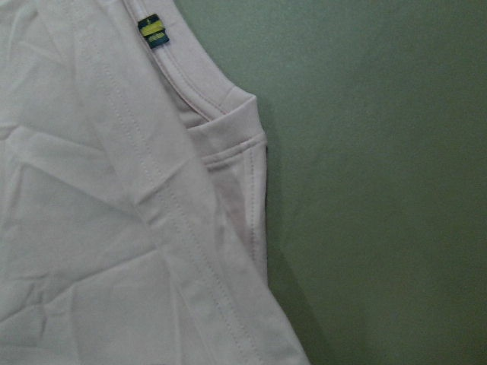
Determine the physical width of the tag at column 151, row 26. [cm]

1.2 cm

